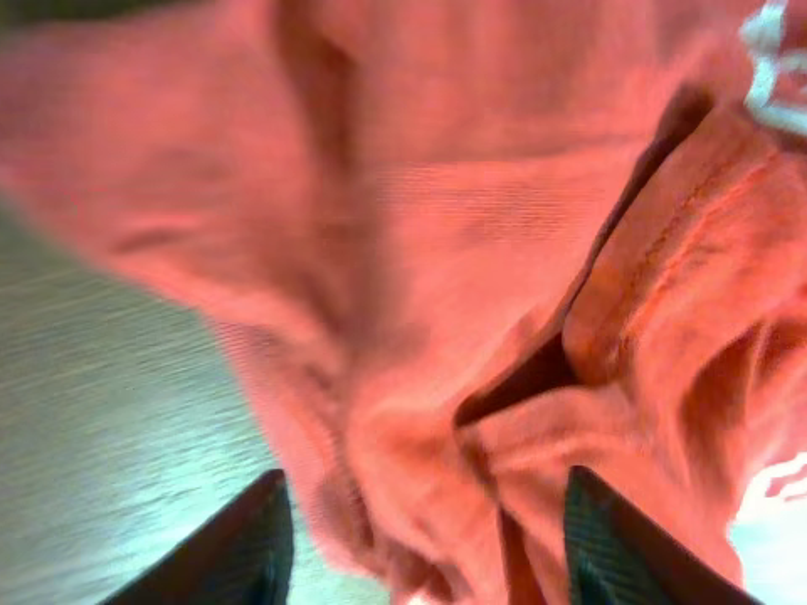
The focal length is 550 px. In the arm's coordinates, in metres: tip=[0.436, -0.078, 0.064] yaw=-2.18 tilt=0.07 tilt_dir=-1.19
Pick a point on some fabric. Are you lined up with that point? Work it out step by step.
Fabric: pixel (555, 232)
Spot straight below the gripper: (421, 368)
Error right in the picture: about 0.033 m
Error up in the picture: about 0.033 m
Picture right, in the arm's axes = (cos(yaw), sin(yaw)) = (cos(-2.18), sin(-2.18)) = (-0.572, -0.820)
Picture up, in the arm's axes = (-sin(yaw), cos(yaw)) = (0.820, -0.572)
Move = error right * picture right + error up * picture up = 0.033 * (-0.572, -0.820) + 0.033 * (0.820, -0.572) = (0.008, -0.046) m
Goal = tip + move = (0.436, -0.078) + (0.008, -0.046) = (0.444, -0.124) m
Length of the move = sqrt(0.008^2 + (-0.046)^2) = 0.047 m
Lined up (within 0.02 m)? 0.047 >= 0.02, so no
